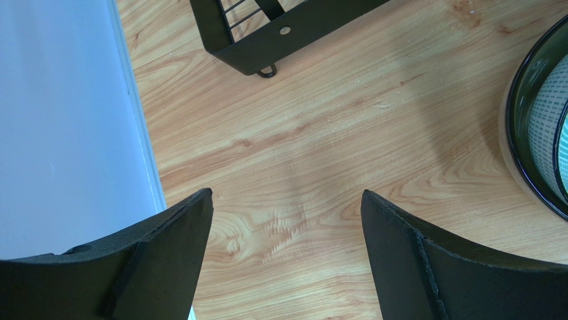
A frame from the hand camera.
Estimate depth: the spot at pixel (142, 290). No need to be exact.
8 centimetres.
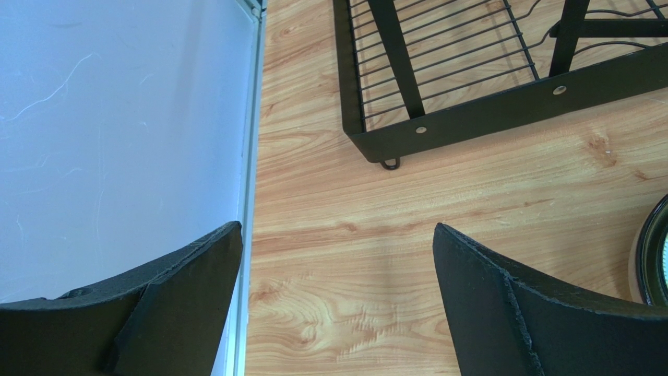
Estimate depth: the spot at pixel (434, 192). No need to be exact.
30 centimetres.
